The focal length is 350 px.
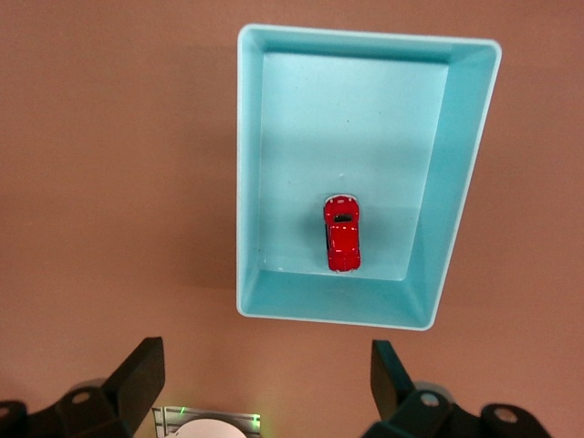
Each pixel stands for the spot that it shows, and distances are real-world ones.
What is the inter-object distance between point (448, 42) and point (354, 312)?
318 mm

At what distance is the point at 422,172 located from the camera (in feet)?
1.515

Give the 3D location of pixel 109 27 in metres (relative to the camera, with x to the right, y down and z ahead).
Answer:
(-0.218, -0.227, 0.412)

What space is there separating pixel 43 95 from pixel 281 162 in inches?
12.31

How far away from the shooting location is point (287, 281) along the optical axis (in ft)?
1.663

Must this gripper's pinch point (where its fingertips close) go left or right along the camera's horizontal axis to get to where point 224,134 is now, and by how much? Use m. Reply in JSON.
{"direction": "left", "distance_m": 0.079}

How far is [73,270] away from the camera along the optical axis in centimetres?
53.7

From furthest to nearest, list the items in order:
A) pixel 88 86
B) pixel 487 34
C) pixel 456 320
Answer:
pixel 456 320 > pixel 88 86 > pixel 487 34

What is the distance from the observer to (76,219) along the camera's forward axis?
505mm

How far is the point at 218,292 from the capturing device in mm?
542

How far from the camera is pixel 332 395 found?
0.613 metres

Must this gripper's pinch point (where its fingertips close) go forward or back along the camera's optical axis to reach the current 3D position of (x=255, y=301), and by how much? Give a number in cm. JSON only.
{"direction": "forward", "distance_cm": 29.7}

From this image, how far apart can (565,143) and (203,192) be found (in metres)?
0.471

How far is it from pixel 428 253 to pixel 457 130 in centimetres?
15.2

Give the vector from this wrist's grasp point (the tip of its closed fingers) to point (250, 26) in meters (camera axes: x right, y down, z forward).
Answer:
(-0.028, -0.234, 0.152)

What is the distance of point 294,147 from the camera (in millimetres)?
457

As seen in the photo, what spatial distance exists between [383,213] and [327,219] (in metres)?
0.085

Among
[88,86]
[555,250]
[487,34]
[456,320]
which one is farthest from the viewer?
[456,320]

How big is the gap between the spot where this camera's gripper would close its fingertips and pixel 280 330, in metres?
0.419

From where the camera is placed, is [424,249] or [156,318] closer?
[424,249]

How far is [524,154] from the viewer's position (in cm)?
44.8

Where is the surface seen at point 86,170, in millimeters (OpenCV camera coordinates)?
(-283, -69, 477)

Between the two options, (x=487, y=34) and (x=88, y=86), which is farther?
(x=88, y=86)

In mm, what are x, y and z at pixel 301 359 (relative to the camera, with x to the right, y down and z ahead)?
(12, 232, 586)

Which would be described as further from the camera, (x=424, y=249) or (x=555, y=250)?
(x=555, y=250)

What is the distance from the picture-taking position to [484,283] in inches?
20.46
